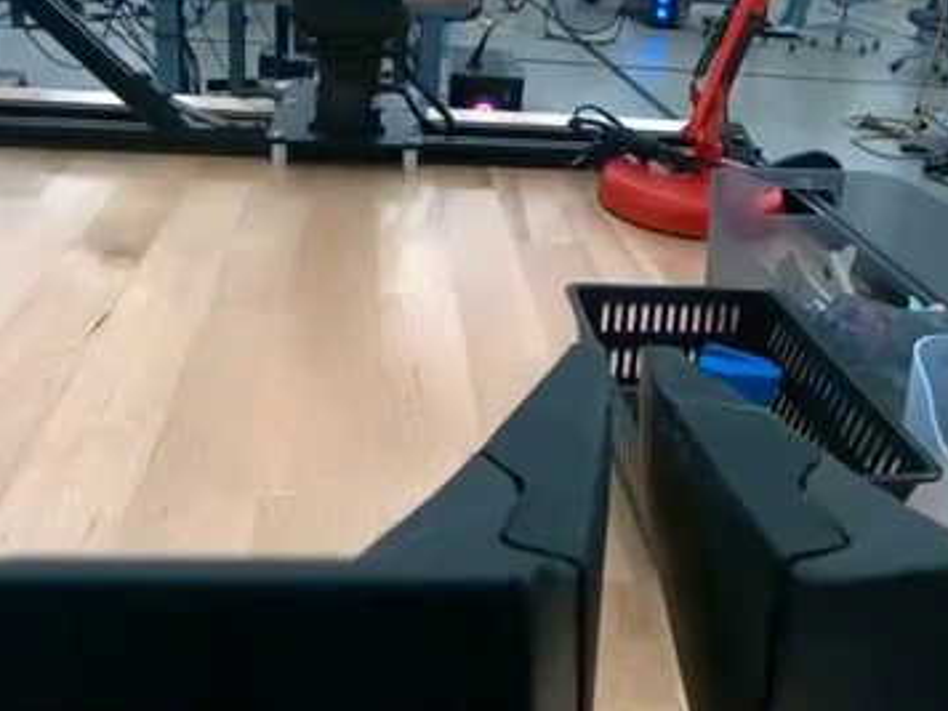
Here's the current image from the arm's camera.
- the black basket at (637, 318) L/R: right
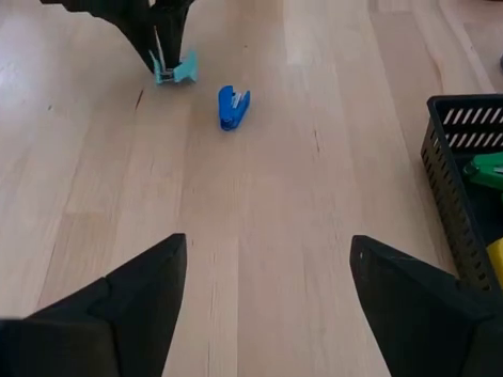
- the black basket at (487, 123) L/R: right
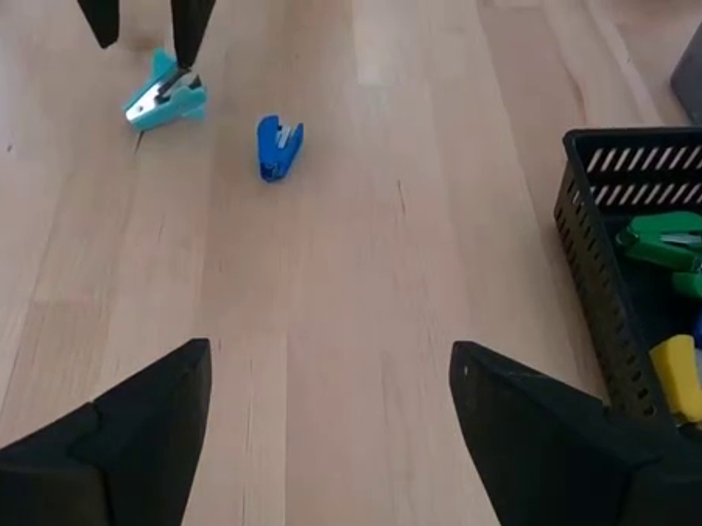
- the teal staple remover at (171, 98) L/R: left
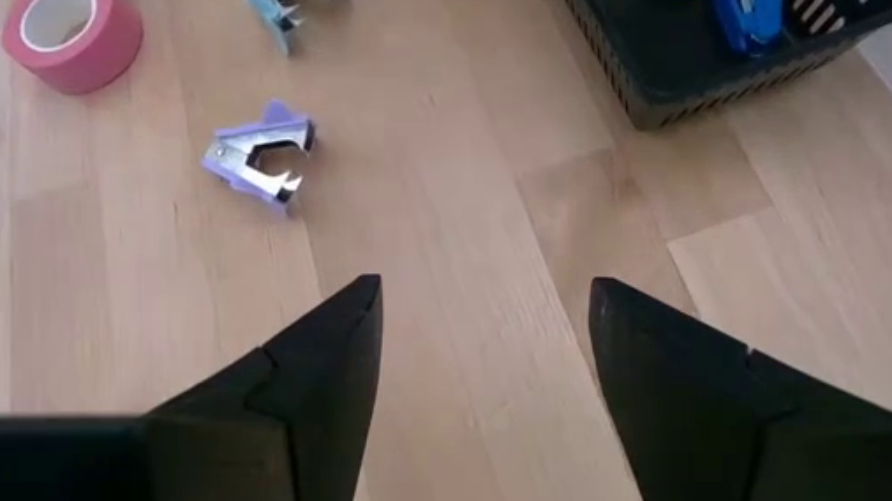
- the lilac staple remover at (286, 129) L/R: left
